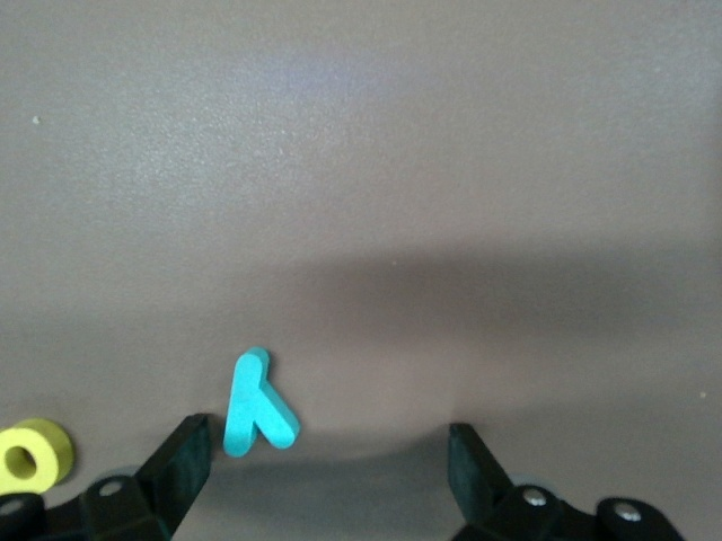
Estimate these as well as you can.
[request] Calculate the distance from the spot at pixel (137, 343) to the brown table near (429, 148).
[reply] 0.114m
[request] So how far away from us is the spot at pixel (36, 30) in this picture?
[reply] That's 0.133m.
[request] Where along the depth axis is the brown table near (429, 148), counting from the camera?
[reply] About 0.132m.
